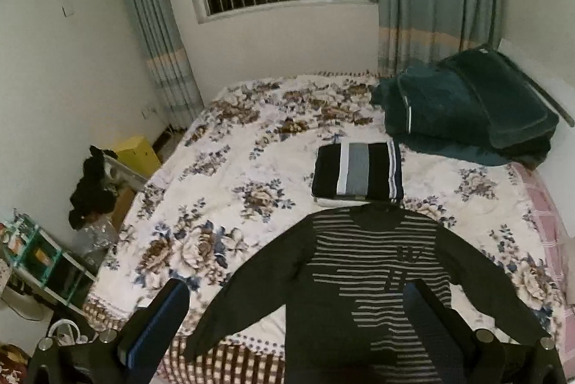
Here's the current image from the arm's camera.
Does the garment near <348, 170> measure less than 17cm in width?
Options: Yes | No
No
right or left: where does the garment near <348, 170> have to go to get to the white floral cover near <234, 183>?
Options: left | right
left
